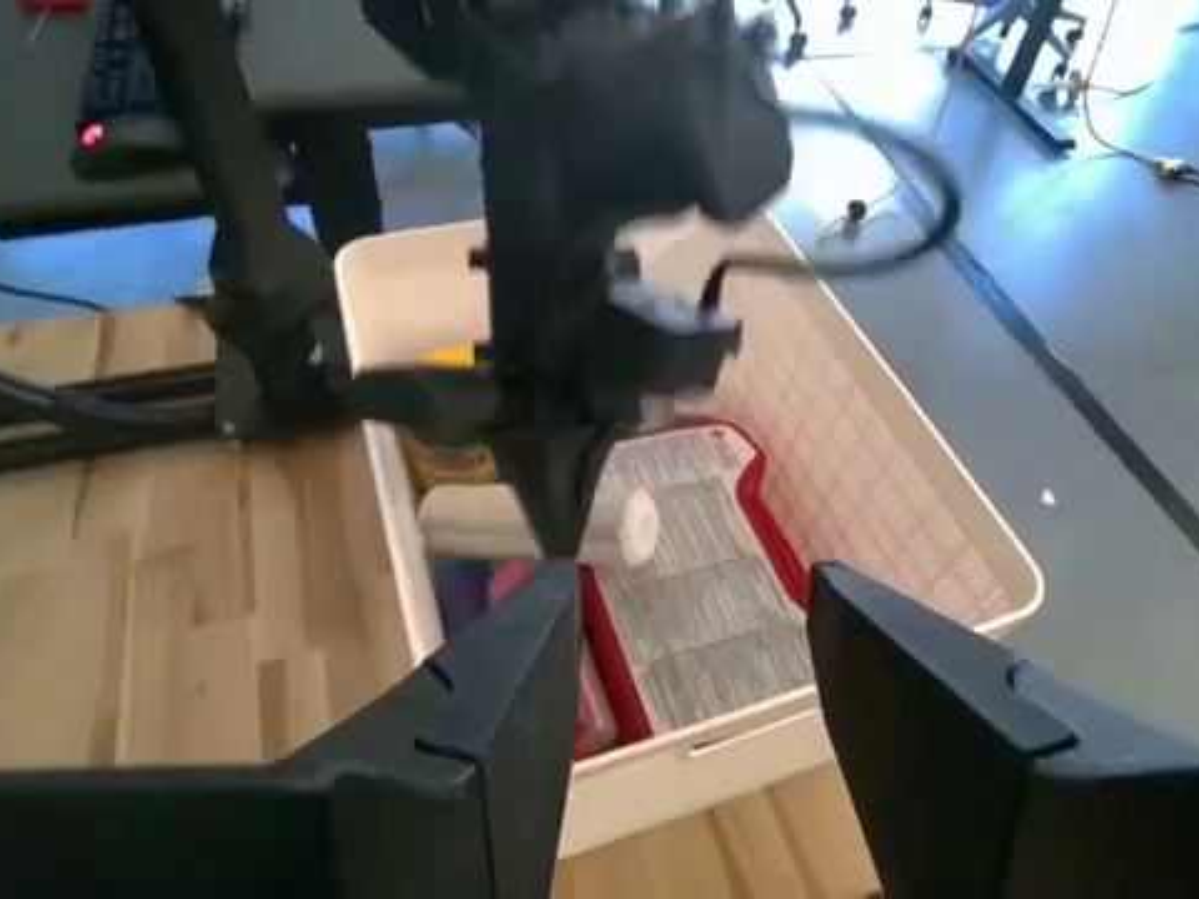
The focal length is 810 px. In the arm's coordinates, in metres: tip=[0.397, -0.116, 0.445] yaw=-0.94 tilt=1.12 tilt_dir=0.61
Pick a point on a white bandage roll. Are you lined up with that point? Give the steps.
White bandage roll: at (473, 515)
Spot straight below the gripper: below the picture
Gap right in the picture ≈ -0.101 m
Gap up in the picture ≈ 0.271 m
Picture right, in the arm's axes = (cos(yaw), sin(yaw)) = (cos(-0.94), sin(-0.94)) = (0.590, -0.808)
Picture up, in the arm's axes = (-sin(yaw), cos(yaw)) = (0.808, 0.590)
Move = gap right * picture right + gap up * picture up = -0.101 * (0.590, -0.808) + 0.271 * (0.808, 0.590) = (0.159, 0.241) m
Goal = tip + move = (0.397, -0.116) + (0.159, 0.241) = (0.556, 0.125) m
Length of the move = sqrt(0.159^2 + 0.241^2) = 0.289 m
Lined up (within 0.02 m)? 0.289 >= 0.02, so no
